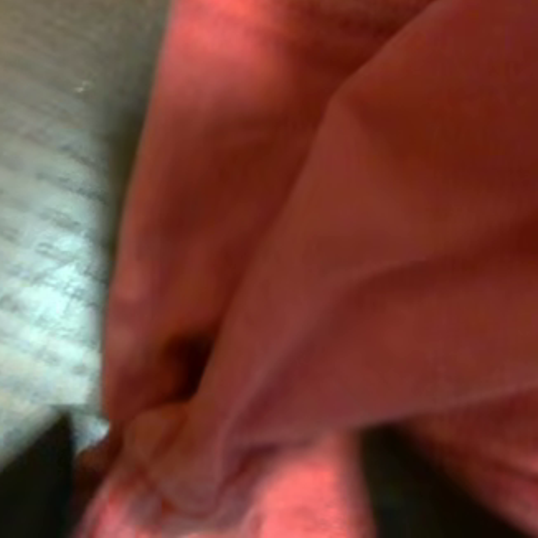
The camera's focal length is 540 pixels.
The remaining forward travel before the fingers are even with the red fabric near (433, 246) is 0.4 in.
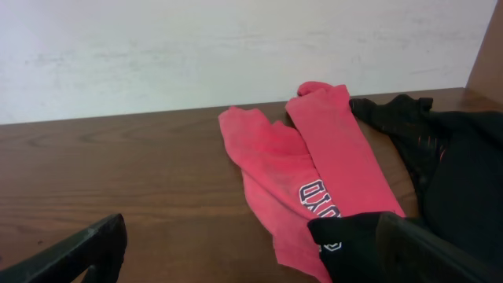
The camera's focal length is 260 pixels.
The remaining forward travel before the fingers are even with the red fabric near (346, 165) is 9.7 in.
